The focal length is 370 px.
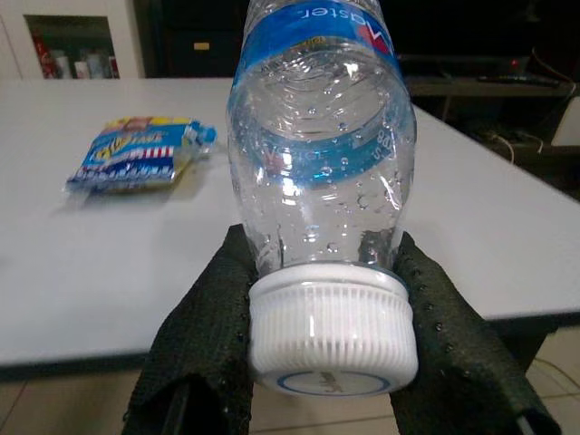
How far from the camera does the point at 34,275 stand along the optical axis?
8.65 inches

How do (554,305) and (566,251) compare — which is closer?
(554,305)

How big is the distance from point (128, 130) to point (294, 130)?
310 mm

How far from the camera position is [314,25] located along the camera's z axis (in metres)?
0.091

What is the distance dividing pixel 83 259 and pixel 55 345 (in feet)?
0.230

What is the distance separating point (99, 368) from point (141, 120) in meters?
0.274

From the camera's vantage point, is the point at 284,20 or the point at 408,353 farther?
the point at 284,20

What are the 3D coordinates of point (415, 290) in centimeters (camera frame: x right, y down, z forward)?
(2.4, 1.5, 7.0)

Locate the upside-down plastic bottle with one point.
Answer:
[319, 181]

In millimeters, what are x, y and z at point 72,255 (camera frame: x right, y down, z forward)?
(-142, 27, 238)

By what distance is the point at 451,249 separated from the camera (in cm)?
25.7

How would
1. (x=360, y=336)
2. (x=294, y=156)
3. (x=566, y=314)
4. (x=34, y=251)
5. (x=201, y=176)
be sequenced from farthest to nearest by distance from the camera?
1. (x=201, y=176)
2. (x=34, y=251)
3. (x=566, y=314)
4. (x=294, y=156)
5. (x=360, y=336)

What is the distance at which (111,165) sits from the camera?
292 millimetres

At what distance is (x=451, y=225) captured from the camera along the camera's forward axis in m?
0.285

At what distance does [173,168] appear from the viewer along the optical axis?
0.990 ft

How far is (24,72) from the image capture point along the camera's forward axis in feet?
3.876

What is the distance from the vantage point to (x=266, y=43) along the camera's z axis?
0.307 feet
